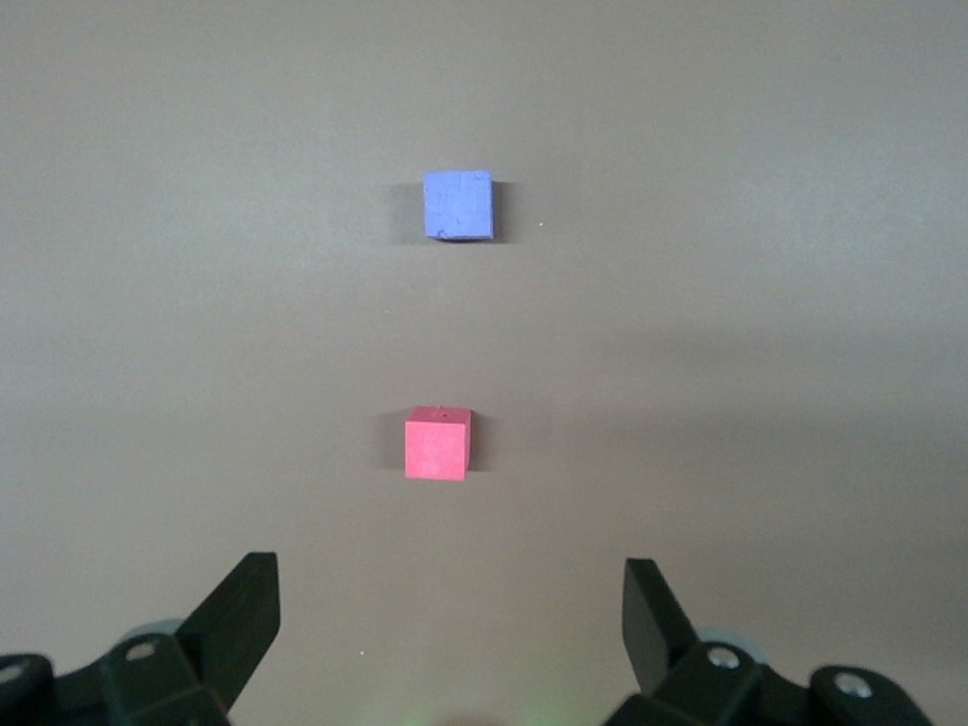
The axial distance from the jaws to the small matte pinkish-red foam-like cube is 41.4 cm.
The horizontal offset in the image from the tool tip to the small matte pinkish-red foam-like cube is 3.9 cm to the left.
